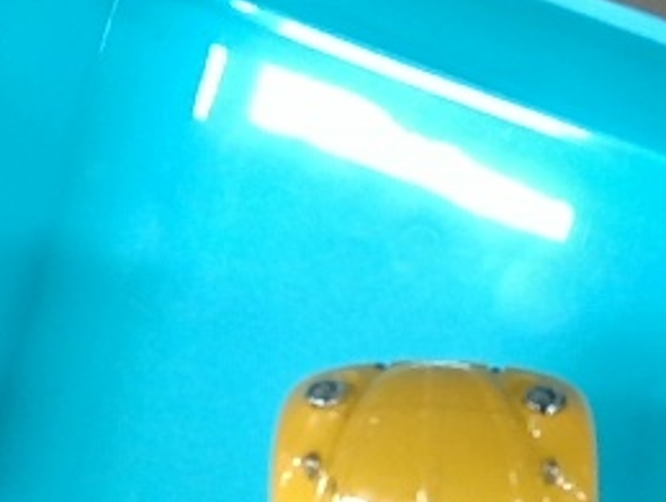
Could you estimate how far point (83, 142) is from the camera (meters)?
Roughly 0.327 m
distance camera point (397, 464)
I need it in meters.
Roughly 0.138 m
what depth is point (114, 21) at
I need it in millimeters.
Roughly 324 mm
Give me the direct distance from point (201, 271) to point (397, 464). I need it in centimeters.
Roughly 18.7 cm
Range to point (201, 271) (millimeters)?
Roughly 318 mm
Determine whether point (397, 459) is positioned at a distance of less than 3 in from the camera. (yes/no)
No
